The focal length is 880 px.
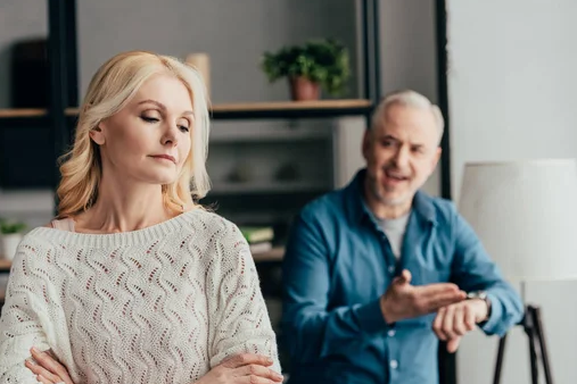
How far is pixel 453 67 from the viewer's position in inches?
124

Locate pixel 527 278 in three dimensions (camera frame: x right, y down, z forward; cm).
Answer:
(70, 26, 258)

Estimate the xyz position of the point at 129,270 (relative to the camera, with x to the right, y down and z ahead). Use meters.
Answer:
(-0.26, 0.13, 1.42)

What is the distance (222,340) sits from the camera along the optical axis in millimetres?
1400

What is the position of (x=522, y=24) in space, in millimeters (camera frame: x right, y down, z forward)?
(833, -597, 3128)

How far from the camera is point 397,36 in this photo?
3521mm

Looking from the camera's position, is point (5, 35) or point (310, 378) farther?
point (5, 35)

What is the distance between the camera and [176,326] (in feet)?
4.54

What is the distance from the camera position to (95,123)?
145cm

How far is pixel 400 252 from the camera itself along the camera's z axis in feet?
7.97

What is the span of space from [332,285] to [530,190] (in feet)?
2.22

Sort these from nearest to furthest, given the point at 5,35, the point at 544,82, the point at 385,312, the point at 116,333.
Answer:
the point at 116,333 < the point at 385,312 < the point at 544,82 < the point at 5,35

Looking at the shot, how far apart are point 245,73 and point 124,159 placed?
223 centimetres

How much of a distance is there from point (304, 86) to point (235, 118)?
0.28m

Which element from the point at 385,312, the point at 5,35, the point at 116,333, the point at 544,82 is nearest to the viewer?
the point at 116,333

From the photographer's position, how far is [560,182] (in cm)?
260

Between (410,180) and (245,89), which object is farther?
(245,89)

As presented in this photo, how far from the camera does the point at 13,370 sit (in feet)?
4.45

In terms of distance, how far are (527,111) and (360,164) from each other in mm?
710

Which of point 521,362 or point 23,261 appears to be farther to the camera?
point 521,362

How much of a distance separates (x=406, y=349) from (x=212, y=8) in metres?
1.82

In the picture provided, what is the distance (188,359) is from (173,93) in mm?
426

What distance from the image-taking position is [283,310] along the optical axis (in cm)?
237
